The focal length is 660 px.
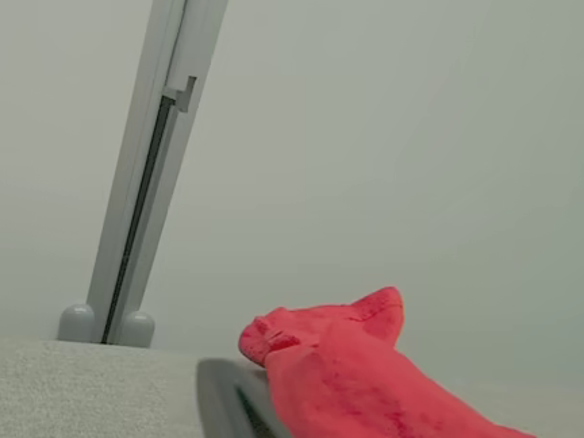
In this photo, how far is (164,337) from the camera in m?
0.767

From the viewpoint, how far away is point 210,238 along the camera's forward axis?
0.747 m

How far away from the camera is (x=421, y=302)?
893 millimetres

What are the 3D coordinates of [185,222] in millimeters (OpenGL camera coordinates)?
(-110, -2, -727)

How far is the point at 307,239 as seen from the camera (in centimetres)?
79.6

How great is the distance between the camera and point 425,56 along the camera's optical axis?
774mm

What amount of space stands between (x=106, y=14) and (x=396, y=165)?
35.8cm

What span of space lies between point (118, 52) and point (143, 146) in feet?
0.314

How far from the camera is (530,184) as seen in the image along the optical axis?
2.923 ft

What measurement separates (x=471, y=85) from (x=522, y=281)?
277mm

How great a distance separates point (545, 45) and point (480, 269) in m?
0.257

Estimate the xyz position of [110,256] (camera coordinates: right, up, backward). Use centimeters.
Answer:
(-19.0, -3.6, -70.9)

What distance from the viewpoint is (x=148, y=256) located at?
2.375 feet

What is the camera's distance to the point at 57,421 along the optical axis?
308 millimetres

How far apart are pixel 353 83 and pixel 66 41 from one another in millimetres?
295

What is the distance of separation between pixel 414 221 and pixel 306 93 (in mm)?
211

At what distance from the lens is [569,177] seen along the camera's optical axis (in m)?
0.910

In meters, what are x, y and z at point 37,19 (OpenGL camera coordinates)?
(-0.224, 0.183, -0.595)
